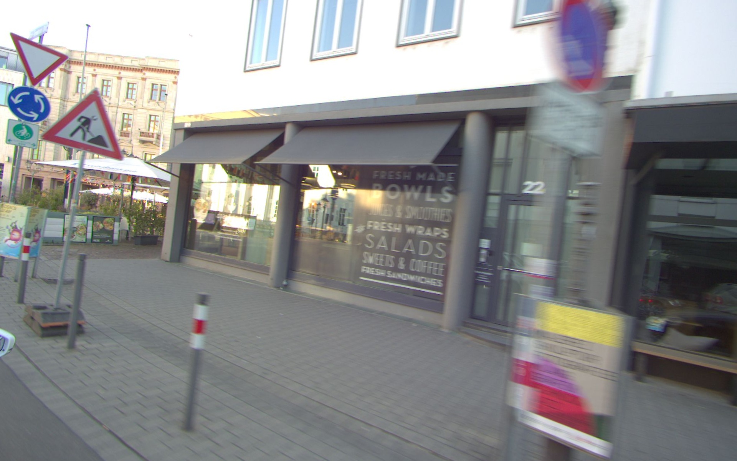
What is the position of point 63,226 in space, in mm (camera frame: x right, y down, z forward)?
(-9928, -431, 12285)

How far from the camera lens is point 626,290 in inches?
214

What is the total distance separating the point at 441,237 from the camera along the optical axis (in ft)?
24.2

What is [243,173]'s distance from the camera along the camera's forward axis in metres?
11.9

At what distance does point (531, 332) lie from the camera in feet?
21.4

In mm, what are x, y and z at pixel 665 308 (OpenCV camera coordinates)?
(5685, 1247, 7292)

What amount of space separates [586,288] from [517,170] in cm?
935

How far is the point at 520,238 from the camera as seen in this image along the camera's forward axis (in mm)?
6816

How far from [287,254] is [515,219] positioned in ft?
17.2

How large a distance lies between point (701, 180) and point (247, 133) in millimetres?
9915

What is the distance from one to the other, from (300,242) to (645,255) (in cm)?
675

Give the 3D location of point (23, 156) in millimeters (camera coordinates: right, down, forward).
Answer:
(-38043, -8870, 41604)

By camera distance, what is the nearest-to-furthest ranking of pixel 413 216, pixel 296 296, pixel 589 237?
1. pixel 589 237
2. pixel 413 216
3. pixel 296 296

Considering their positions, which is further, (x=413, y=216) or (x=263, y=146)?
(x=263, y=146)

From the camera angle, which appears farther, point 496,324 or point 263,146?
point 263,146

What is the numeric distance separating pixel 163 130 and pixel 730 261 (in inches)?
1816

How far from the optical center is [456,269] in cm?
682

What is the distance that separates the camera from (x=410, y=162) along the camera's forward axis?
6.29 m

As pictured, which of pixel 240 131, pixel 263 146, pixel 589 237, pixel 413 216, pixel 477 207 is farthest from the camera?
pixel 240 131

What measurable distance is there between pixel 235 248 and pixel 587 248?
20.7m

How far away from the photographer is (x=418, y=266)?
756 centimetres

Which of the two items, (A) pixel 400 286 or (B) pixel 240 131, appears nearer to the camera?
(A) pixel 400 286

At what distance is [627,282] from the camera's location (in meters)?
5.43
